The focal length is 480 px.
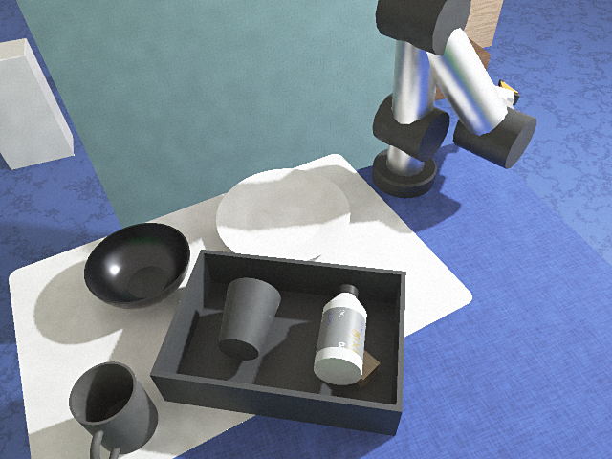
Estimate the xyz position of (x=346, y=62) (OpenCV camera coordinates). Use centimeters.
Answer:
(9.8, -40.3, 115.3)

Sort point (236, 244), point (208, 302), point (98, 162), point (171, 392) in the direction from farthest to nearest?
1. point (98, 162)
2. point (236, 244)
3. point (208, 302)
4. point (171, 392)

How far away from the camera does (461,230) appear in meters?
0.816

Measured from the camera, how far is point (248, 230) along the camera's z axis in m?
0.826

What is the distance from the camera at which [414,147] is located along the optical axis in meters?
0.784

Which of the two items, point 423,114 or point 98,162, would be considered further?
point 98,162

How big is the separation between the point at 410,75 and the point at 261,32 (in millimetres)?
446

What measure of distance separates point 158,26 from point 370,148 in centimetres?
66.9

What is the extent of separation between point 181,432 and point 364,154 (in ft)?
3.201

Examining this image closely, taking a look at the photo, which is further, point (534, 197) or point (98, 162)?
point (98, 162)

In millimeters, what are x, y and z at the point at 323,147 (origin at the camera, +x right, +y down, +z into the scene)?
(49, -225, 1314)

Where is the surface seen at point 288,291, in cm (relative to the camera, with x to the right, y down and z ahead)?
(-2.7, 9.5, 73.7)

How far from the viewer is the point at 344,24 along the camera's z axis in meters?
1.082

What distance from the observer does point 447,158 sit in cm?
94.9

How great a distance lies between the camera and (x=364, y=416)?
1.835 feet

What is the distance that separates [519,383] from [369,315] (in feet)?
0.711

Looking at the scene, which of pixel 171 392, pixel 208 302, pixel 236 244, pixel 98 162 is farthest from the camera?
pixel 98 162

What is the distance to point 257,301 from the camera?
64.2cm

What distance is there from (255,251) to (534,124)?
0.493 metres

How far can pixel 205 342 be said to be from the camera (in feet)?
2.237

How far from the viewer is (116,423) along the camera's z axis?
525mm

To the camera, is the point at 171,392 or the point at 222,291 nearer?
the point at 171,392

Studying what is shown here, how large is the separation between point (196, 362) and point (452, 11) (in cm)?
58.8
